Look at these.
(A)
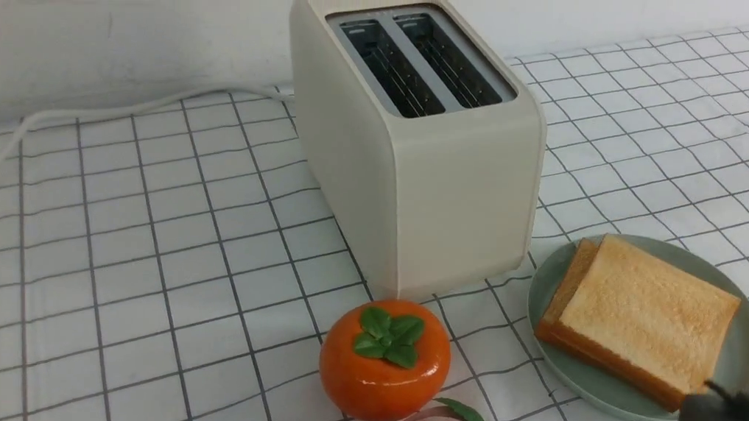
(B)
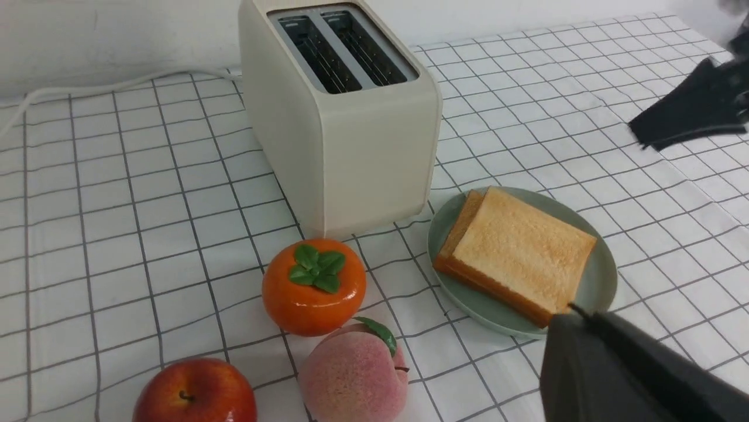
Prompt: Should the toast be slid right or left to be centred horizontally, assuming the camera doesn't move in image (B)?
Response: left

